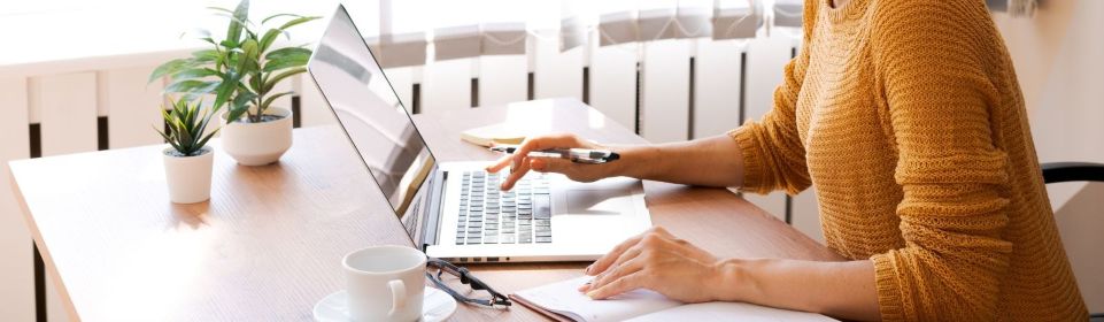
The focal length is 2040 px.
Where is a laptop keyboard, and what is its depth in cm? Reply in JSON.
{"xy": [503, 211], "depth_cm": 222.4}
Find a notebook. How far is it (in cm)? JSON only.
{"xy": [493, 135], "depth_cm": 254.5}
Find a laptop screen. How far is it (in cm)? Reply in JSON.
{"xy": [370, 114], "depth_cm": 219.8}
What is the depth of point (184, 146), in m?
2.310
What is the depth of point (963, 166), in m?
1.924
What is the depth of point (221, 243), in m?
2.161
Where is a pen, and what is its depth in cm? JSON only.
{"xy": [566, 154], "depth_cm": 233.6}
